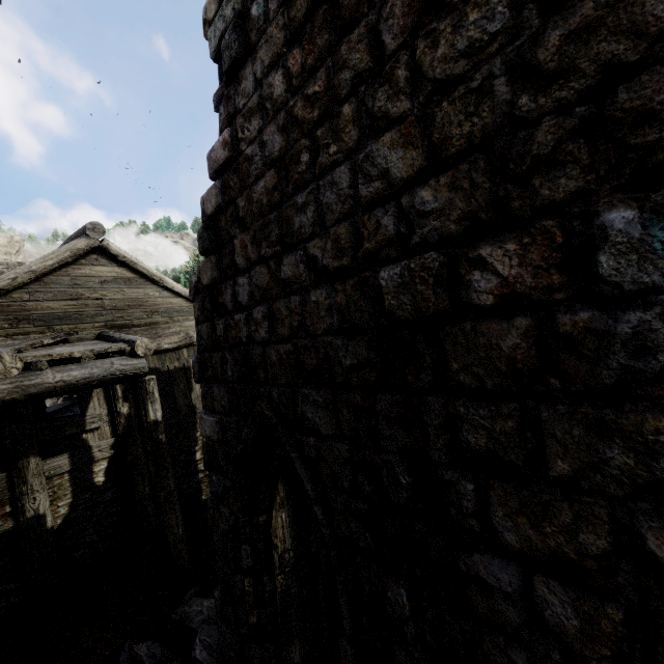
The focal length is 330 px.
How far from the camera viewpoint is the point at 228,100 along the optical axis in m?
3.73

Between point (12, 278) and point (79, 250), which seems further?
point (79, 250)

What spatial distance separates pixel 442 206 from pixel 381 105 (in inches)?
34.0

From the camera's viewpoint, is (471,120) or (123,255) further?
(123,255)

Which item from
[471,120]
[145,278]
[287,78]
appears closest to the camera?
[471,120]

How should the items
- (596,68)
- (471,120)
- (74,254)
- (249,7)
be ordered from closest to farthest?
(596,68)
(471,120)
(249,7)
(74,254)

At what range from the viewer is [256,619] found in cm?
402

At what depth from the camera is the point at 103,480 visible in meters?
8.49

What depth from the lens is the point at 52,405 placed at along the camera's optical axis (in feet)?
42.8

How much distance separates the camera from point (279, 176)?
3.05 m

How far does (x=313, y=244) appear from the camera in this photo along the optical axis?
2729mm

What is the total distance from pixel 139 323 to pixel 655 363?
36.1 feet

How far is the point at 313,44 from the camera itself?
8.53ft

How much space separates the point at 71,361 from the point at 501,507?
32.6 ft

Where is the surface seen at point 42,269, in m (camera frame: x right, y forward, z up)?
(-6.92, 7.92, 1.50)

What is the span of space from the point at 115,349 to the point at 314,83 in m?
7.08

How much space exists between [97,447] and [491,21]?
10597 mm

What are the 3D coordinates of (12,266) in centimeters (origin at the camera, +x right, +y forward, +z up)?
(-2267, 2359, 468)

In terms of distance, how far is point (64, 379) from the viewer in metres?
6.44

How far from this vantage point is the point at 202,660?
494 centimetres

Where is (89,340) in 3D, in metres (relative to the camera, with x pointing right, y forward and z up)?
(-6.23, 8.53, -0.23)

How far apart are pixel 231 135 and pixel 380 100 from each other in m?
2.25
